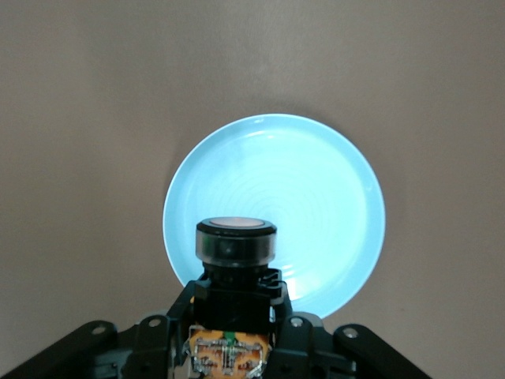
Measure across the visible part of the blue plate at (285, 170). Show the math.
Physical size ~ 18.4 cm
Opposite edges: (171, 184), (384, 234)
Apparent size = sqrt((384 - 171)**2 + (234 - 184)**2) = 219 px
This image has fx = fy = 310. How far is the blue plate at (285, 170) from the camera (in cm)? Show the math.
Distance = focal length * physical size / apparent size = 310 * 18.4 / 219 = 26.0 cm
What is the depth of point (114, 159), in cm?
26.2
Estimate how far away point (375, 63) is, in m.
0.254
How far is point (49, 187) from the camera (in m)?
0.265
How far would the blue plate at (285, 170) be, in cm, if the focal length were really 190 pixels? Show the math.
Distance = focal length * physical size / apparent size = 190 * 18.4 / 219 = 16.0 cm
